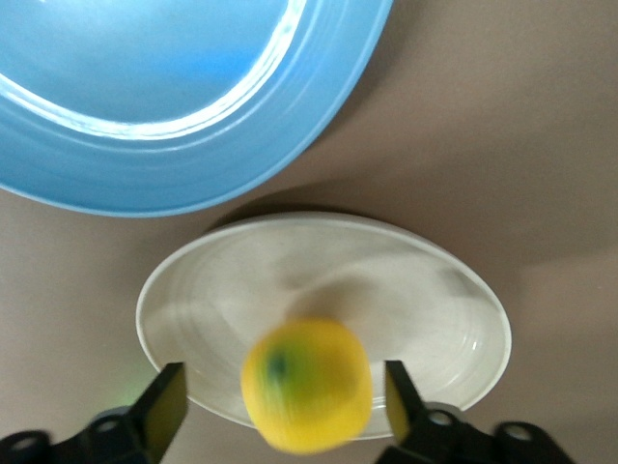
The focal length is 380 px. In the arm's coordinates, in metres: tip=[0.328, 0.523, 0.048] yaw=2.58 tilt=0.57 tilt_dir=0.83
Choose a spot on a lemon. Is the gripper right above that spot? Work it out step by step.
Lemon: pixel (307, 386)
Where the gripper would land: (287, 365)
Error right in the picture: about 0.009 m
Error up in the picture: about -0.004 m
Picture right, in the arm's axes = (cos(yaw), sin(yaw)) = (cos(2.58), sin(2.58)) = (-0.846, 0.533)
Picture up, in the arm's axes = (-sin(yaw), cos(yaw)) = (-0.533, -0.846)
Move = error right * picture right + error up * picture up = 0.009 * (-0.846, 0.533) + (-0.004) * (-0.533, -0.846) = (-0.005, 0.008) m
Target = tip + move = (0.328, 0.523) + (-0.005, 0.008) = (0.323, 0.531) m
Length of the move = sqrt((-0.005)^2 + 0.008^2) = 0.009 m
Lined up (within 0.02 m)? 0.009 < 0.02, so yes
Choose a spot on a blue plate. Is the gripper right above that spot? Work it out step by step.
Blue plate: pixel (184, 97)
Where the gripper would land: (287, 365)
Error right in the picture: about -0.036 m
Error up in the picture: about 0.106 m
Picture right, in the arm's axes = (cos(yaw), sin(yaw)) = (cos(2.58), sin(2.58)) = (-0.846, 0.533)
Picture up, in the arm's axes = (-sin(yaw), cos(yaw)) = (-0.533, -0.846)
Move = error right * picture right + error up * picture up = -0.036 * (-0.846, 0.533) + 0.106 * (-0.533, -0.846) = (-0.026, -0.109) m
Target = tip + move = (0.328, 0.523) + (-0.026, -0.109) = (0.302, 0.414) m
Length of the move = sqrt((-0.026)^2 + (-0.109)^2) = 0.112 m
Lined up (within 0.02 m)? 0.112 >= 0.02, so no
